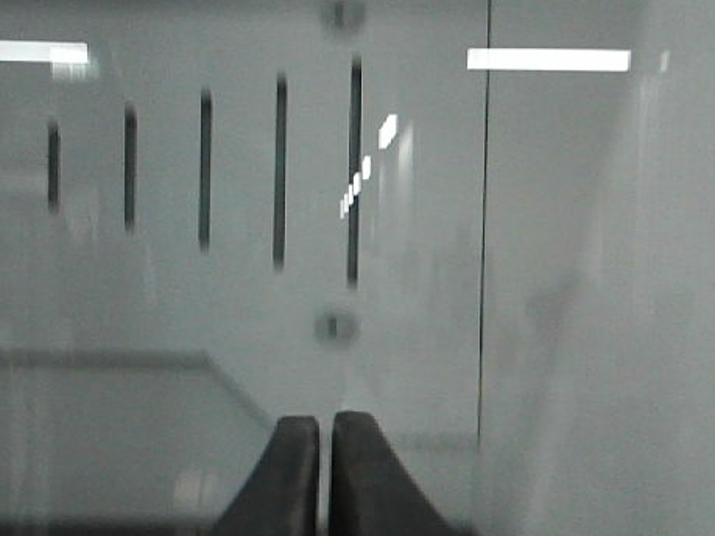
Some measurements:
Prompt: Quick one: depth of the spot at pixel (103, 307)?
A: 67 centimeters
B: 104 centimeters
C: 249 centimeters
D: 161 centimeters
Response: B: 104 centimeters

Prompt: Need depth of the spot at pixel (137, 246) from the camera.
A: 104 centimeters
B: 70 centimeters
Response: A: 104 centimeters

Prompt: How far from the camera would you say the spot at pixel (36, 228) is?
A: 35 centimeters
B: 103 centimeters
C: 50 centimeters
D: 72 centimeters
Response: B: 103 centimeters

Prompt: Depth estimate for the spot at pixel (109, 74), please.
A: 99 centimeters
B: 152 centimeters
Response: A: 99 centimeters

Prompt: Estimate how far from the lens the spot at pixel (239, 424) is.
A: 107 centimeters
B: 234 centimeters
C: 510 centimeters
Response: A: 107 centimeters

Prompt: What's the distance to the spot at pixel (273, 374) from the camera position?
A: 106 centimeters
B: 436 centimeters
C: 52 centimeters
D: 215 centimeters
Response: A: 106 centimeters

